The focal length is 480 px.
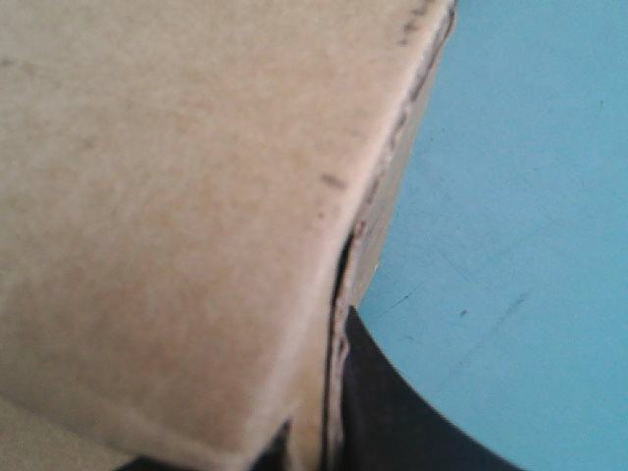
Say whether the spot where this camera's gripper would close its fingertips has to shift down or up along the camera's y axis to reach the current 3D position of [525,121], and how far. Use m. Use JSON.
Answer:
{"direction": "up", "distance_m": 0.092}

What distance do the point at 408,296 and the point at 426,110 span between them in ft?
0.398

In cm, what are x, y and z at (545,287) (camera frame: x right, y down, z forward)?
(14.5, 4.6, 30.5)

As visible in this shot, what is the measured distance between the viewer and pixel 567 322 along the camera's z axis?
0.994ft

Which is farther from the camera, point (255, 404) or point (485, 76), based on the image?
point (485, 76)

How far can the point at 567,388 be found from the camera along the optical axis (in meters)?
0.299

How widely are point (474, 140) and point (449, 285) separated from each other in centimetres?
9.5

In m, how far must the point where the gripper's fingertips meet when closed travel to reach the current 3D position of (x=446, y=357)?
0.199

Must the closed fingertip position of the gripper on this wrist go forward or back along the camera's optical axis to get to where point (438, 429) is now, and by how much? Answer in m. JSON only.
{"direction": "back", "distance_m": 0.052}

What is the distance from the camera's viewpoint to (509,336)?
0.988 feet

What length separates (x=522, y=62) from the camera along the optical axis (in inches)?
12.66

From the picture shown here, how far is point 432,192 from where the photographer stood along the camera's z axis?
311mm

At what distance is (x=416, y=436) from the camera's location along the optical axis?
0.068 meters

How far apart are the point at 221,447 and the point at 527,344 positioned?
0.283 metres

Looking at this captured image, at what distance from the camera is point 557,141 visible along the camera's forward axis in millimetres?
316

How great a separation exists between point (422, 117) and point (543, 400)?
191mm

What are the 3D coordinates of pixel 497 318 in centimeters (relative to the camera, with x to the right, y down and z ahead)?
(11.4, 6.6, 30.3)

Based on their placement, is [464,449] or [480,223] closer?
[464,449]

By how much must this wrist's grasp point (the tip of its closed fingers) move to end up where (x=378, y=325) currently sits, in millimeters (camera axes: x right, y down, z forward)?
(39, 37, 176)

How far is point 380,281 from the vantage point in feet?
0.999

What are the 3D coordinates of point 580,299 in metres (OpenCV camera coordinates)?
(0.166, 0.054, 0.304)

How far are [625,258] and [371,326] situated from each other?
16.5 centimetres

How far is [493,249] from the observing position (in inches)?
12.12

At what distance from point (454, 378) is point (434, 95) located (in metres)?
0.179
